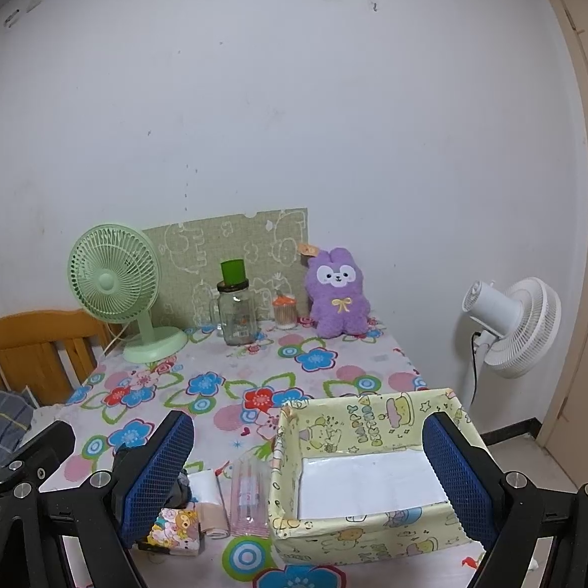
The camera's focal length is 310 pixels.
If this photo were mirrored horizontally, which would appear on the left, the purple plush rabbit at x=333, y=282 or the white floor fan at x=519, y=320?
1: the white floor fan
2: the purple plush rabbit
1
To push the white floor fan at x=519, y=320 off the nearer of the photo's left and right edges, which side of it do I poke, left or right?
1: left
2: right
1
